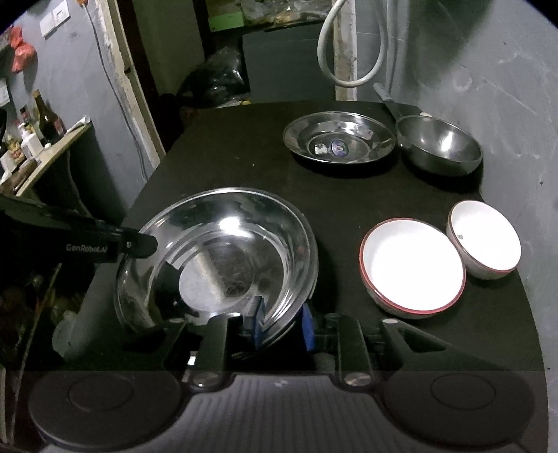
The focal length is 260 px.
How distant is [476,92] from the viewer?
236 millimetres

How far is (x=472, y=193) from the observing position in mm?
275

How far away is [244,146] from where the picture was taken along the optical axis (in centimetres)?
38.5

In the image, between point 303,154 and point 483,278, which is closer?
point 483,278

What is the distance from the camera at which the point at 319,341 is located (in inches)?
3.63

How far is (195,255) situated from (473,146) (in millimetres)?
363

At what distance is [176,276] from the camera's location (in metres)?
0.208

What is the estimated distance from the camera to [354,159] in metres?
0.332

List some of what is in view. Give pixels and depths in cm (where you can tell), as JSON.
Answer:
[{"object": "large shiny steel basin", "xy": [223, 254], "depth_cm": 21.9}, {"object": "shelf", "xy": [45, 157]}, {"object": "flat steel plate", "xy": [338, 139], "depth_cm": 36.8}, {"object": "black table", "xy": [244, 164], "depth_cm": 35.1}, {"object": "steel bowl", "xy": [439, 145], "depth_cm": 29.8}]

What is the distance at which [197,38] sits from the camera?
4.555ft

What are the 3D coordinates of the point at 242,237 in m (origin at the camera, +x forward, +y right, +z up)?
(0.224, -0.036, 0.005)

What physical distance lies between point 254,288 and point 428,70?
50.0 cm

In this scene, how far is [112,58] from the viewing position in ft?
1.839

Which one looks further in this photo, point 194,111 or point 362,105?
point 194,111

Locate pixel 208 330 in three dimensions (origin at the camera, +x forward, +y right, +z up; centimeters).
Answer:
(8.2, -2.6, -3.0)

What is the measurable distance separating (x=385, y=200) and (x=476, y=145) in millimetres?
165

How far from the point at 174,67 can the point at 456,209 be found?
2.046m

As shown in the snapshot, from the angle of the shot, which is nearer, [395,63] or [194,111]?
[395,63]
